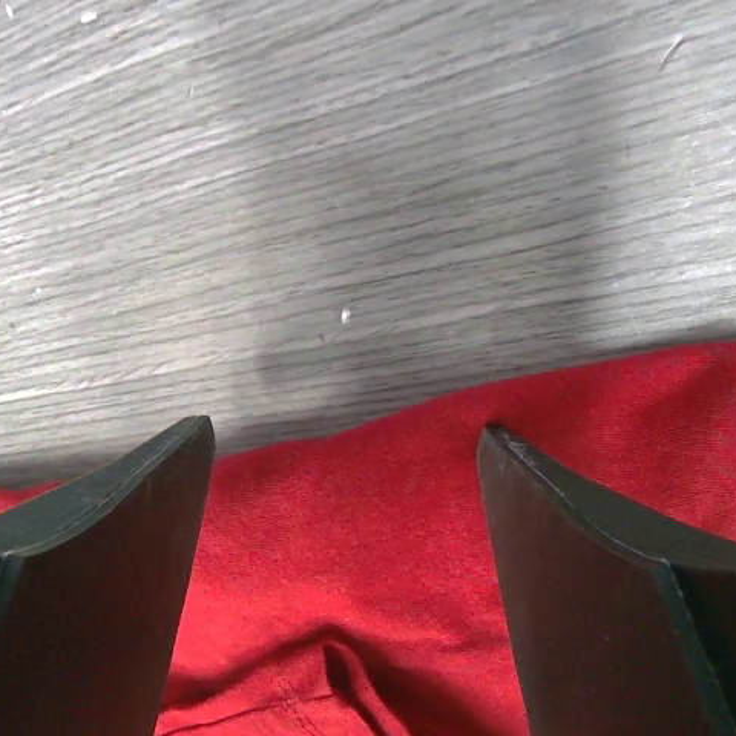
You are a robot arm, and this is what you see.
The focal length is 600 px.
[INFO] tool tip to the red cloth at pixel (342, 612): 6 centimeters
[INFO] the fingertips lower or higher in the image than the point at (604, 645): higher
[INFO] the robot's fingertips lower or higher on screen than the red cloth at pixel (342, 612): higher
